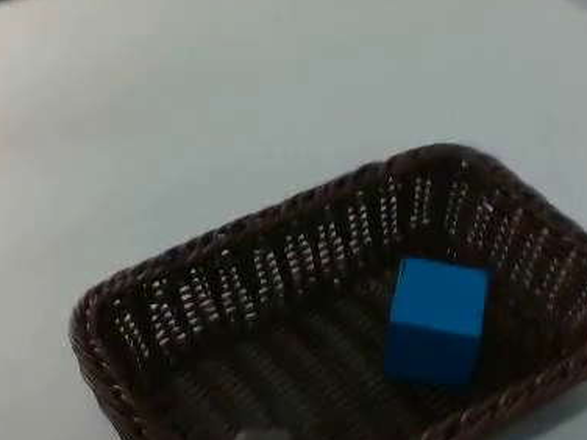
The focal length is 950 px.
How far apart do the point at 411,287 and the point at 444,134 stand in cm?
24.7

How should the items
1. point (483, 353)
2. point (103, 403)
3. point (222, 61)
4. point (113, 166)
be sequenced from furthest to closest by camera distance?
point (222, 61), point (113, 166), point (483, 353), point (103, 403)

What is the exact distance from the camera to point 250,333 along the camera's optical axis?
23.11 inches

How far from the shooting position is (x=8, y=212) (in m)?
0.679

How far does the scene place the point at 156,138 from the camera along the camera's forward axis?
2.454 ft

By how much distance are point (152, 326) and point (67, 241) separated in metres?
0.136

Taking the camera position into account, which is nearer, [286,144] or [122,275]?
[122,275]

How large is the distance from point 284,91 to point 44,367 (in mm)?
331

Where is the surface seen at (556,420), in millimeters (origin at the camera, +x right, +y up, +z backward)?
(152, -116, -552)

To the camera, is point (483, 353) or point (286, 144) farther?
point (286, 144)

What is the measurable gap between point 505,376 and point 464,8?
0.445 m

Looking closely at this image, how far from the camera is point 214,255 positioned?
56.2 centimetres

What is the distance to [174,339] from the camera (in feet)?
1.858

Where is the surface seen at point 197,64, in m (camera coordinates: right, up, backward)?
(-0.083, 0.135, -0.826)

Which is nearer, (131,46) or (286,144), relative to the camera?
(286,144)

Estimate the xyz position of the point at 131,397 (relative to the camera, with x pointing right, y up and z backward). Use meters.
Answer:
(-0.082, -0.090, -0.481)

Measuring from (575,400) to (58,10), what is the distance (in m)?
0.590

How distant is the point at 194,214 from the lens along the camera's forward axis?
681mm

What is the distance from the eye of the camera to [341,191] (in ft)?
1.959

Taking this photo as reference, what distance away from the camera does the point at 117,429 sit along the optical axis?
469 millimetres

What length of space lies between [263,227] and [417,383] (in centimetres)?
13.0

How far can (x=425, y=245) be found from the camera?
2.116ft

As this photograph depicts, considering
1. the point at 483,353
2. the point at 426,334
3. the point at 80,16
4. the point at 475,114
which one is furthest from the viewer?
the point at 80,16
